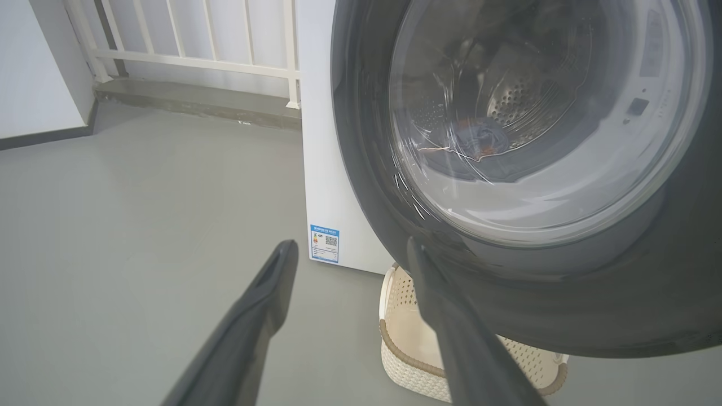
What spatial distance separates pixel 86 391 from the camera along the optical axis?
0.384 m

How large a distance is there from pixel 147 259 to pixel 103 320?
0.480 ft

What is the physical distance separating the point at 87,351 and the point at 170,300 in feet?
0.446

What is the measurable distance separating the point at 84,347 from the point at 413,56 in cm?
70.0

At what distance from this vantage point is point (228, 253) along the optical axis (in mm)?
631

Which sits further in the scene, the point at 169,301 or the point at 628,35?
the point at 169,301

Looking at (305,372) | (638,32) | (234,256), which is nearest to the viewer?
(638,32)

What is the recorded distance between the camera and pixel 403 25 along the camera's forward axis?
0.369m

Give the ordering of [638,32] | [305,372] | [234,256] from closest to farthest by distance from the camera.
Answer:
[638,32], [305,372], [234,256]

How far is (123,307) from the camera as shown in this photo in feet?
1.636

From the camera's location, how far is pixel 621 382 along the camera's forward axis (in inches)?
18.71

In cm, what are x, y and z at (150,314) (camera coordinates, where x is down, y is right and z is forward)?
(22.0, -38.0, 49.4)

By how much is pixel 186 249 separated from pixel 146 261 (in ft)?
0.260

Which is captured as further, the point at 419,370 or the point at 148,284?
the point at 148,284

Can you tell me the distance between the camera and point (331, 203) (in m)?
0.561

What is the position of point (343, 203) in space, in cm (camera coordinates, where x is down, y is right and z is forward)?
(1.8, -2.9, 55.4)

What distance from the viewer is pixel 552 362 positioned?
1.287 ft

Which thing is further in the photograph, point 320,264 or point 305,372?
point 320,264

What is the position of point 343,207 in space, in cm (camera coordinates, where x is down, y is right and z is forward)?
(2.7, -3.0, 56.1)

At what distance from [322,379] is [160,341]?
0.931 ft

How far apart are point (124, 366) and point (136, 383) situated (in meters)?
0.039

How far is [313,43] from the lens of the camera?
15.88 inches

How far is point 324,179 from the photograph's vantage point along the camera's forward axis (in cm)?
53.0
